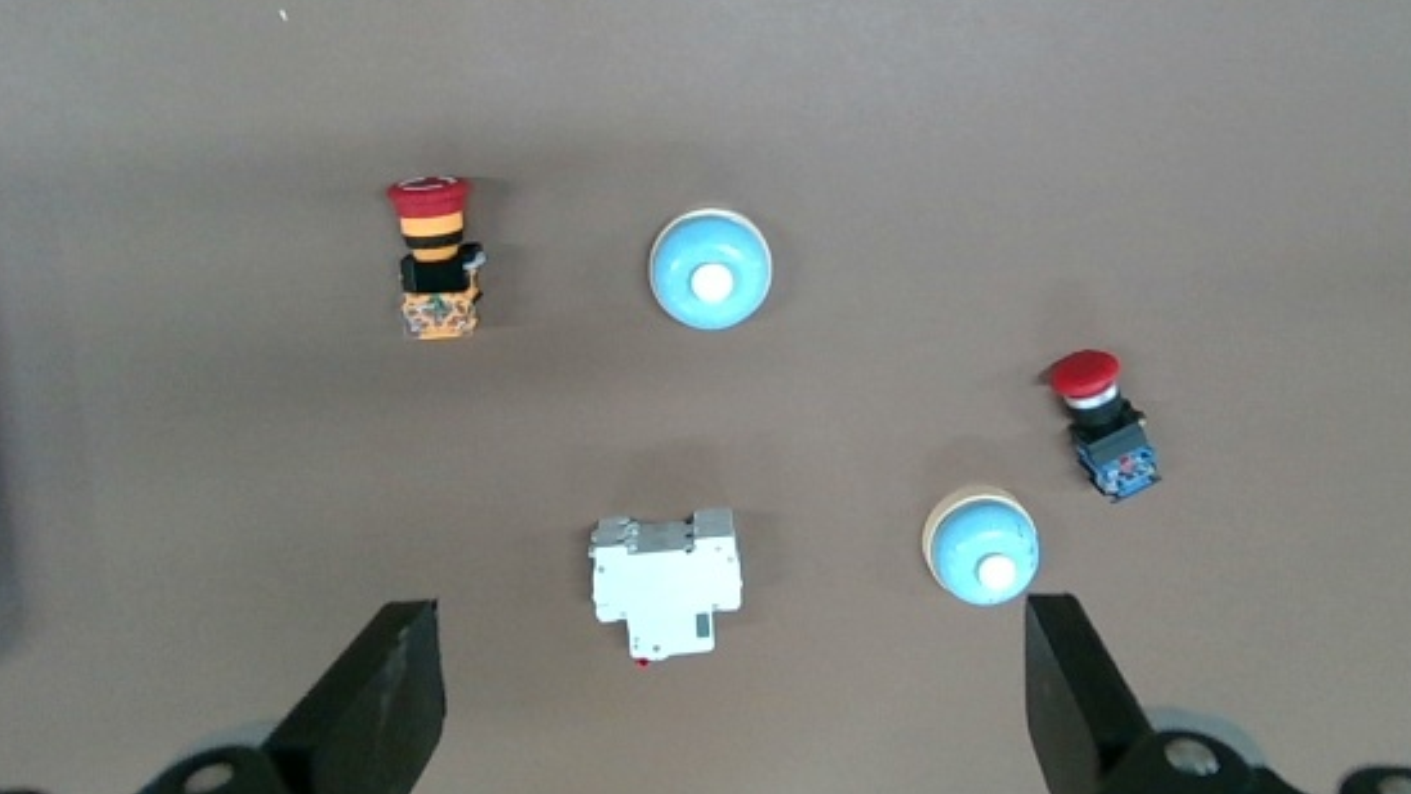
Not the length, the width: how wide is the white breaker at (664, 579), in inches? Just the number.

3.1

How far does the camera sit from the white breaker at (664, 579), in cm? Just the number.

52.3

